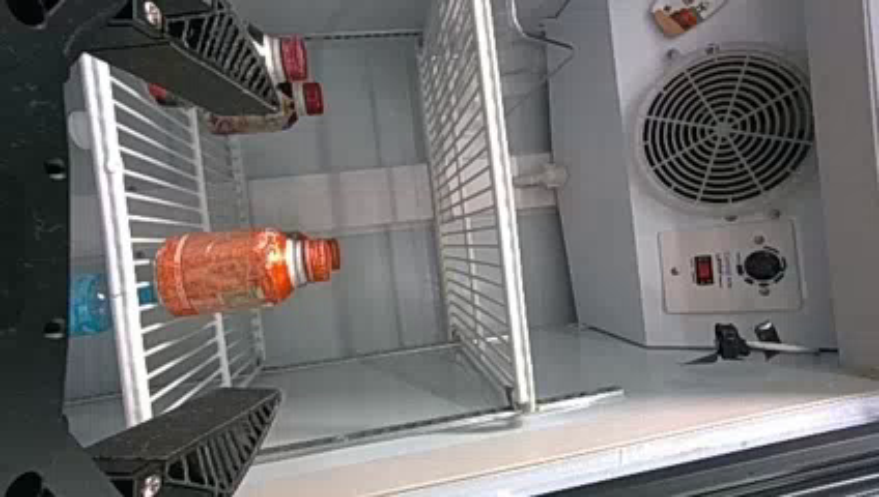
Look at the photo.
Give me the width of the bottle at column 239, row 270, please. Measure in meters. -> 0.061 m
